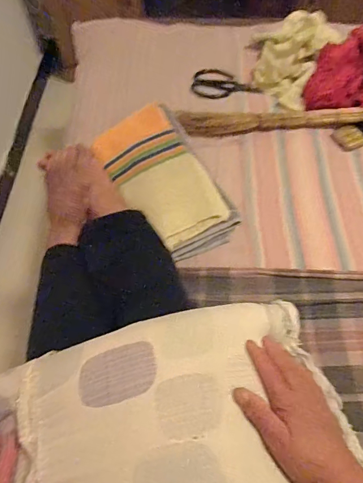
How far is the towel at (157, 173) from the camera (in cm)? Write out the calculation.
Edges: (123, 119), (210, 249)
Real size ≈ 30.4 cm
Size in the image = √((210 - 123)² + (249 - 119)²) = 156 px
Focal length ≈ 380 px
Depth = focal length × real size / size in the image = 380 × 30.4 / 156 = 74.1 cm
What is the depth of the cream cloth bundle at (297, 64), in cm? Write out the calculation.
Edges: (322, 11), (273, 99)
Real size ≈ 24.0 cm
Size in the image = √((322 - 273)² + (99 - 11)²) = 101 px
Depth = focal length × real size / size in the image = 380 × 24.0 / 101 = 90.3 cm
